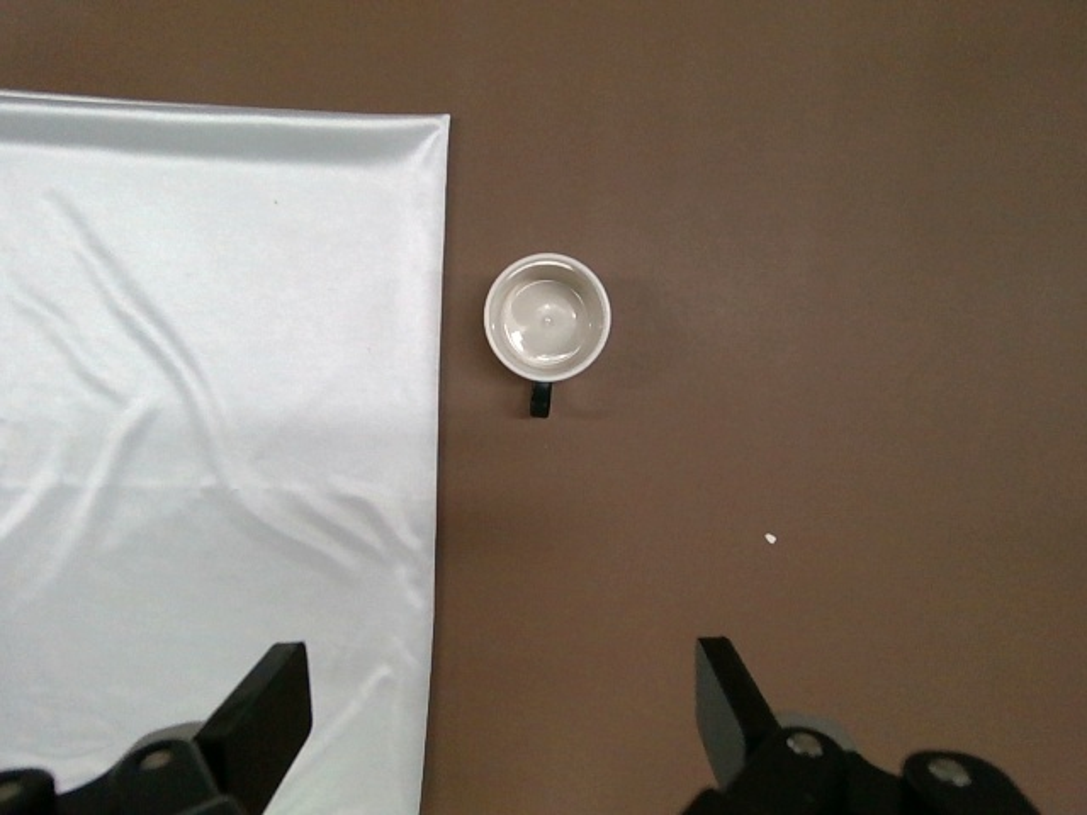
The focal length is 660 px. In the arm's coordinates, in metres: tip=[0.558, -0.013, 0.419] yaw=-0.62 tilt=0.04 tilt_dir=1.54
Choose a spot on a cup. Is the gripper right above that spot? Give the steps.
Cup: pixel (549, 309)
Where the gripper would land: (542, 440)
Gap right in the image ≈ 0.007 m
Gap up in the image ≈ 0.113 m
Image right, in the arm's axes = (cos(yaw), sin(yaw)) = (cos(-0.62), sin(-0.62)) = (0.814, -0.581)
Image up, in the arm's axes = (-sin(yaw), cos(yaw)) = (0.581, 0.814)
Move = gap right × image right + gap up × image up = 0.007 × (0.814, -0.581) + 0.113 × (0.581, 0.814) = (0.071, 0.088) m
New position = tip + move = (0.558, -0.013) + (0.071, 0.088) = (0.629, 0.075) m
Distance to move = √(0.071² + 0.088²) = 0.113 m
Lined up (within 0.02 m)? 0.113 ≥ 0.02, so no
